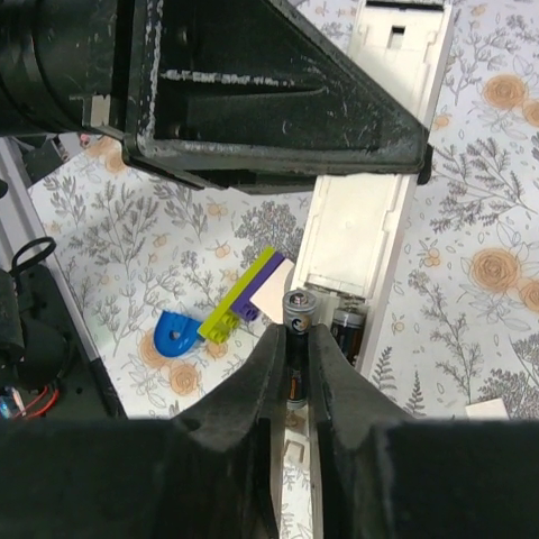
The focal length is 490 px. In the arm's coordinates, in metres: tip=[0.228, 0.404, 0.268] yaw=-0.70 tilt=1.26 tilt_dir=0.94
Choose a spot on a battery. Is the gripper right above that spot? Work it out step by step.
Battery: at (300, 303)
Spot straight below the gripper: (297, 334)
Error right in the picture: about 0.003 m
Error up in the picture: about 0.008 m
Picture right, in the arm's axes = (cos(yaw), sin(yaw)) = (cos(-0.70), sin(-0.70)) = (0.765, -0.644)
Picture up, in the arm's axes = (-sin(yaw), cos(yaw)) = (0.644, 0.765)
Move = error right * picture right + error up * picture up = 0.003 * (0.765, -0.644) + 0.008 * (0.644, 0.765) = (0.007, 0.004) m
Target = tip + move = (0.228, 0.404) + (0.007, 0.004) = (0.235, 0.408) m
Length of the move = sqrt(0.007^2 + 0.004^2) = 0.008 m
Lined up (within 0.02 m)? 0.008 < 0.02, so yes
